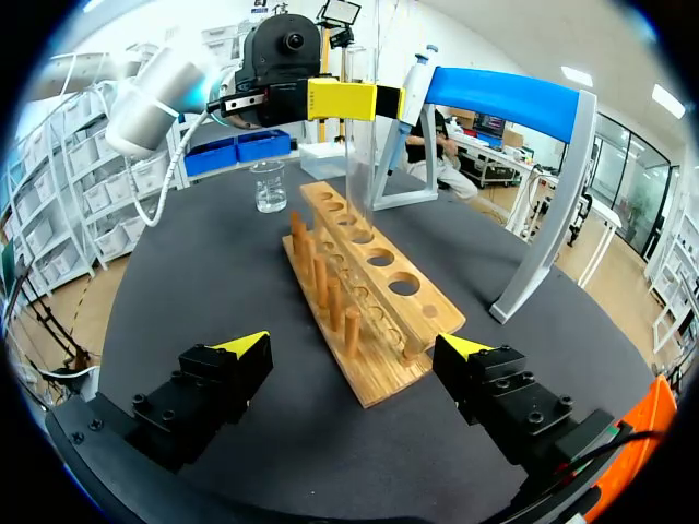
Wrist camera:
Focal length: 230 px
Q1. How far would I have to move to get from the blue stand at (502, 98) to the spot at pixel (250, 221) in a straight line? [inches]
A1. 16.7 in

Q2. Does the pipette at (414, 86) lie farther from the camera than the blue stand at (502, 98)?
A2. yes

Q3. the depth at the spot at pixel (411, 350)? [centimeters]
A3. 15.3 cm

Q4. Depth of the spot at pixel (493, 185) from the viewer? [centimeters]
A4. 292.3 cm

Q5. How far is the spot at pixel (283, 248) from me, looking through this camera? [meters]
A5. 0.315 m

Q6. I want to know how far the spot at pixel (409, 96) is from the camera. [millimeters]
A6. 268 mm

